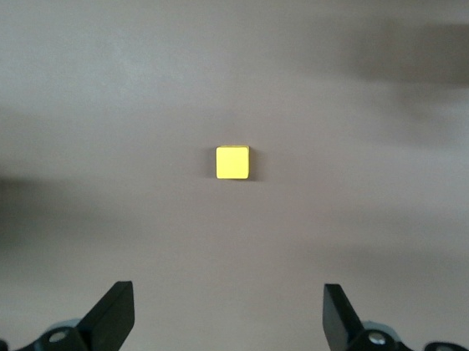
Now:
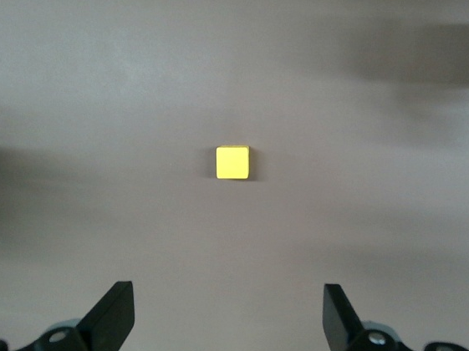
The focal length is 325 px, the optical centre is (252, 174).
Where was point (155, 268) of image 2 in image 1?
[155, 268]
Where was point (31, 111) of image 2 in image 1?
[31, 111]
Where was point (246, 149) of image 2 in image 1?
[246, 149]
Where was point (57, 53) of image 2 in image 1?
[57, 52]
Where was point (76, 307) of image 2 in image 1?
[76, 307]
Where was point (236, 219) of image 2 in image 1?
[236, 219]
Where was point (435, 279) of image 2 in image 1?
[435, 279]
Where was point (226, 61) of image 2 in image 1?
[226, 61]
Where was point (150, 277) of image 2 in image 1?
[150, 277]
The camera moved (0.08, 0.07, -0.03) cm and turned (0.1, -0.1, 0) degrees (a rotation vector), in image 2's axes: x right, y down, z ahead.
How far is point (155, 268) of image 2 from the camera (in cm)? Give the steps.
Match in image 1: (155, 268)
Lens distortion: small
Without the rotation = (155, 268) rotated by (-0.1, 0.1, 0) degrees = (156, 269)
Shift in x = 156 - 155 = 1 px, too small to triangulate
Estimated depth ≈ 59.1 cm
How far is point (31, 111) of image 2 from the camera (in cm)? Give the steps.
Match in image 1: (31, 111)
Lens distortion: small
Without the rotation = (31, 111) rotated by (-0.1, 0.1, 0) degrees = (32, 112)
Shift in x = 32 - 31 = 1 px, too small to triangulate
Estimated depth ≈ 56.3 cm
